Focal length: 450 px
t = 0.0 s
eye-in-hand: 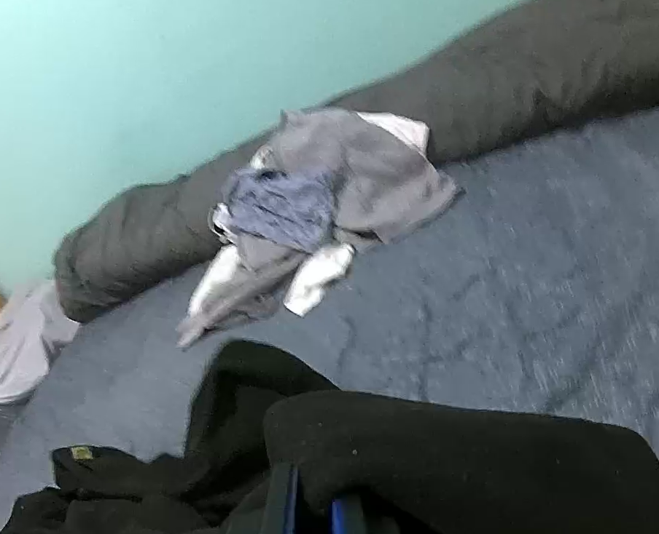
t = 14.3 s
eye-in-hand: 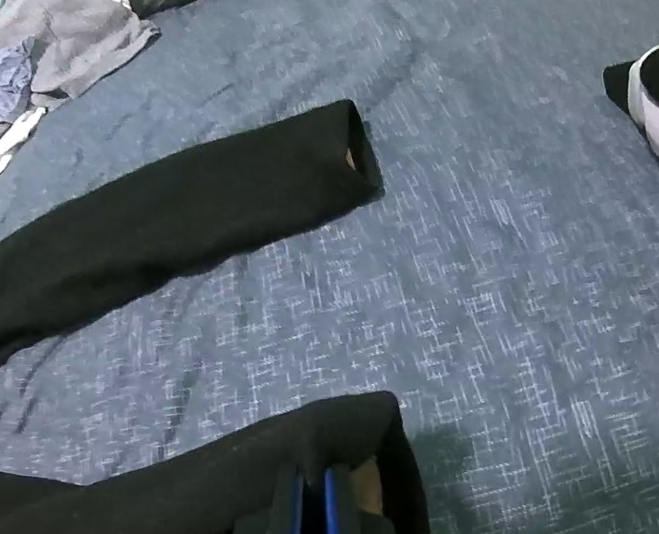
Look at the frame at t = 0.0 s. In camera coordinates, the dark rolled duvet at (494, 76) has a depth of 31.7 inches.
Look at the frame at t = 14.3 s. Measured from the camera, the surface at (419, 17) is 19.1 inches away.
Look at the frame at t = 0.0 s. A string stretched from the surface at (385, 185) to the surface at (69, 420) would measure 32.2 inches.
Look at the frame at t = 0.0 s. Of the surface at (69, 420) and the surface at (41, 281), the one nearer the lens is the surface at (69, 420).
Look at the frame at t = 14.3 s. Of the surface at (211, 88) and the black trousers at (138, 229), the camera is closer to the black trousers at (138, 229).
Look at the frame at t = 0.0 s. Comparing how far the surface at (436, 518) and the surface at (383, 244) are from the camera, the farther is the surface at (383, 244).
